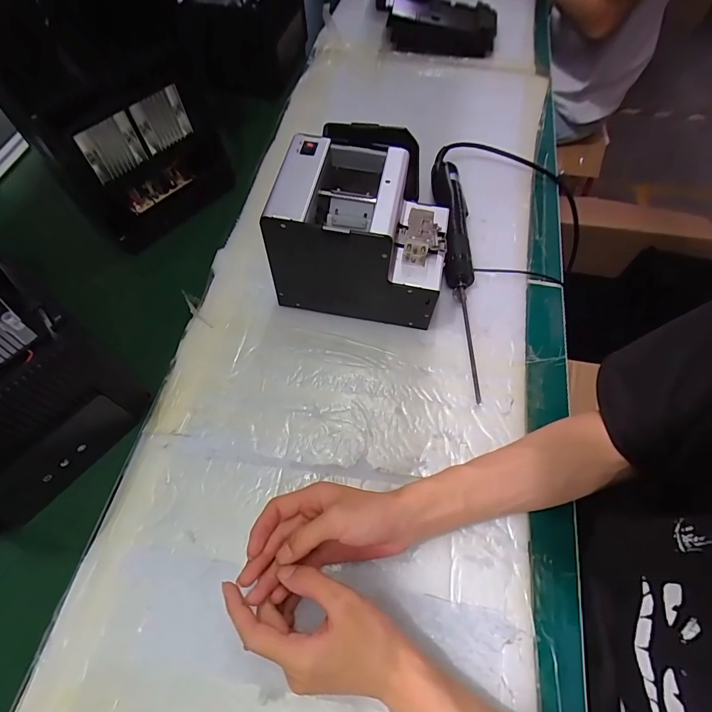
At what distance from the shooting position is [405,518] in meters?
0.33

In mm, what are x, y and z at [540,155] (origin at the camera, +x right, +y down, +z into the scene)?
(323, -349, 719)

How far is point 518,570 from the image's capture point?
0.37 metres

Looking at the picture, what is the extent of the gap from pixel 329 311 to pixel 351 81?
0.59 metres

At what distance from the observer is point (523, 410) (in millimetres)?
437

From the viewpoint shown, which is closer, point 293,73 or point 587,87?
point 293,73

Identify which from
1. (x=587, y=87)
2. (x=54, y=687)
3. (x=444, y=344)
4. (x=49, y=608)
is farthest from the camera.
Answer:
(x=587, y=87)

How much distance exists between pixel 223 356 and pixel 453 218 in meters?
0.32

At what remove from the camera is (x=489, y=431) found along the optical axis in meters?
0.42

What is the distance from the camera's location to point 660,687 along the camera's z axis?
269 millimetres

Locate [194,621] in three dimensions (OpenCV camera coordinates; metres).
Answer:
(-0.134, 0.220, 0.342)

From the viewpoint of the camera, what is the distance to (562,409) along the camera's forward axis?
44.4cm

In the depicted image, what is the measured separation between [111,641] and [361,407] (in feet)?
0.95

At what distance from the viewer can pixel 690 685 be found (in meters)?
0.25

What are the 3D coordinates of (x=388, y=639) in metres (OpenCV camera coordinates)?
(0.023, 0.204, 0.297)

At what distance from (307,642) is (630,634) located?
0.24 metres

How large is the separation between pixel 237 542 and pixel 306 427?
4.82 inches

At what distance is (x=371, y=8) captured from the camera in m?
0.86

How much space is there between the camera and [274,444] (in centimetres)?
41.8

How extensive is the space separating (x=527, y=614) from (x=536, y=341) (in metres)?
0.28

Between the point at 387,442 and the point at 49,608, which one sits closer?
the point at 387,442

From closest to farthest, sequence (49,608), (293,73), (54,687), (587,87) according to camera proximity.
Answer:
(54,687)
(49,608)
(293,73)
(587,87)

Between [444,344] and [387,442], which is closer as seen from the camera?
[387,442]
